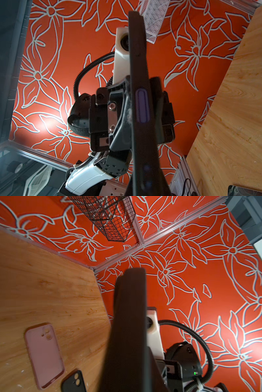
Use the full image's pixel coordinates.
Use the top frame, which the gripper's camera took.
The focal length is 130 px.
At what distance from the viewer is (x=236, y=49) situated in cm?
57.6

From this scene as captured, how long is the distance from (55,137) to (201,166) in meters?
0.748

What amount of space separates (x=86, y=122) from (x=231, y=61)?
2.270 ft

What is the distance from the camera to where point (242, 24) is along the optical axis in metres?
0.555

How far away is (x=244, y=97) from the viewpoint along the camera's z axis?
40.1 centimetres

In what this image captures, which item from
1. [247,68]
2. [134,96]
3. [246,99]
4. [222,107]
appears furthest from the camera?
[222,107]

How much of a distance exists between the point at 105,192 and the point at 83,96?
323 mm

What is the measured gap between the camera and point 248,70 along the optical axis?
42.3 cm

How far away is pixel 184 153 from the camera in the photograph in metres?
0.697

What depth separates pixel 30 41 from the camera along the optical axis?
27.87 inches

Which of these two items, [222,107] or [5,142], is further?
[5,142]

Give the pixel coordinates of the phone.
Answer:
(138,66)

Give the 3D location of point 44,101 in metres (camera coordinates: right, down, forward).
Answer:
(-0.436, 0.020, 0.755)

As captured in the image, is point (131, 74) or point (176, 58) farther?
point (176, 58)

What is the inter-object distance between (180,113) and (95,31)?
1.830 ft

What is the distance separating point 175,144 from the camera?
27.46 inches

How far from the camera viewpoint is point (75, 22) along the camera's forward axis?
662mm

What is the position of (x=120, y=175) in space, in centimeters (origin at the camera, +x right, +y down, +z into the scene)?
(-1.8, 13.6, 25.4)
